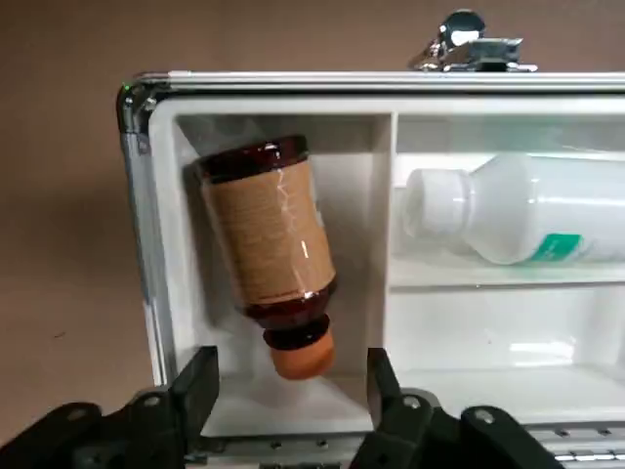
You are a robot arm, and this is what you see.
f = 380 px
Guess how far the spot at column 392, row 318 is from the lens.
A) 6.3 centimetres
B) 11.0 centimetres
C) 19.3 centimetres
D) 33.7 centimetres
C
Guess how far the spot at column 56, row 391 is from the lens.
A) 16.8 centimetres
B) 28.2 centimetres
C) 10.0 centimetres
B
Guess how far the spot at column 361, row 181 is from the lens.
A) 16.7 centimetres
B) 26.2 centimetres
A
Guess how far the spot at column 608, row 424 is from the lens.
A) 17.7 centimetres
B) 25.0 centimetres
A
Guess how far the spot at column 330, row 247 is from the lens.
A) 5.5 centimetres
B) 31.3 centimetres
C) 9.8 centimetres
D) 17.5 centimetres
D
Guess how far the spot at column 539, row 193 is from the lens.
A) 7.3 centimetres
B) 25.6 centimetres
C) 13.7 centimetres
C
